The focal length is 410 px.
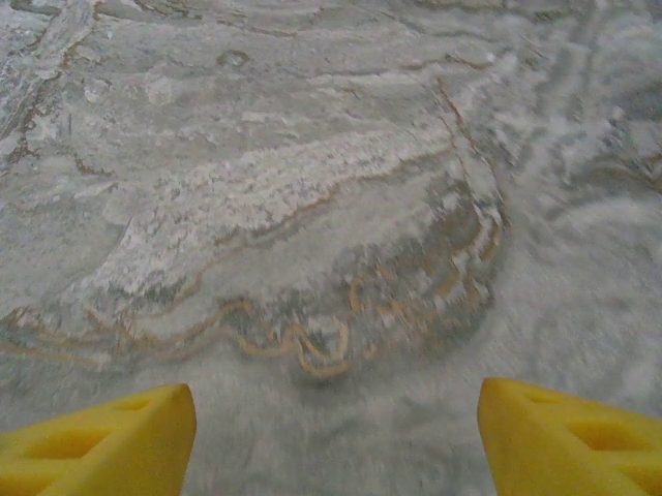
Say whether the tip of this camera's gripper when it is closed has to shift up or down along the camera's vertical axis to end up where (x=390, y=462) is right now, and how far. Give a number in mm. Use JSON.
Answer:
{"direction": "down", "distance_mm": 32}

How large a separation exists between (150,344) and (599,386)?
6.13 inches

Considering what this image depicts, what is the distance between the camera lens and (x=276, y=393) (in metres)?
0.13

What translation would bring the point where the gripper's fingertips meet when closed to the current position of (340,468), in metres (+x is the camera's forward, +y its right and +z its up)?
(0.033, 0.002, -0.034)

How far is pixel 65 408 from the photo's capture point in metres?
0.13

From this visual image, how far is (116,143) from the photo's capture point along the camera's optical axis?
0.17 m

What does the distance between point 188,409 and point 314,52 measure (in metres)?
0.17

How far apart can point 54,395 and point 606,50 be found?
28.2cm

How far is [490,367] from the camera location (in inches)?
5.50

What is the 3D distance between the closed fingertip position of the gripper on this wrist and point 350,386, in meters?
0.04

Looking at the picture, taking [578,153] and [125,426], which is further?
[578,153]

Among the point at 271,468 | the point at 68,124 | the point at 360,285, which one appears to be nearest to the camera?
the point at 271,468

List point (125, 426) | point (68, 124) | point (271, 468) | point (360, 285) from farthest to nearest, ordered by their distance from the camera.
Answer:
point (68, 124), point (360, 285), point (271, 468), point (125, 426)

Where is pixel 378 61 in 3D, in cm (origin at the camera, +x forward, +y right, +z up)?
(19.2, 2.2, 9.0)

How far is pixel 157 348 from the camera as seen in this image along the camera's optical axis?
5.41 inches

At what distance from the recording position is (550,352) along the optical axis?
14.2 centimetres

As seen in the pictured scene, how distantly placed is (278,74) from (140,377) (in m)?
0.14

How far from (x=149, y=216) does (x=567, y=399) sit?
14.7cm

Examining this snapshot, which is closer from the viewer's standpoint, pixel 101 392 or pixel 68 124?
pixel 101 392

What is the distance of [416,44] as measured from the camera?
7.78 inches

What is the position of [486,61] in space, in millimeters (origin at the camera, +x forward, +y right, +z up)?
(195, 75, 91)

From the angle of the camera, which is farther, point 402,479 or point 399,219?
point 399,219

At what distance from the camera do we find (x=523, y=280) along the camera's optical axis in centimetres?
15.3

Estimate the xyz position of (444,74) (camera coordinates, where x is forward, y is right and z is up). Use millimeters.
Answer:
(191, 53, 82)

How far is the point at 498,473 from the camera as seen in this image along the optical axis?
8.6cm

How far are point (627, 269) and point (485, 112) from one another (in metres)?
0.09

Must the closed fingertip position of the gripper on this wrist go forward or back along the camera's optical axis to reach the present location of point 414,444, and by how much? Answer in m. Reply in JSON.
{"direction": "forward", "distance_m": 0.036}
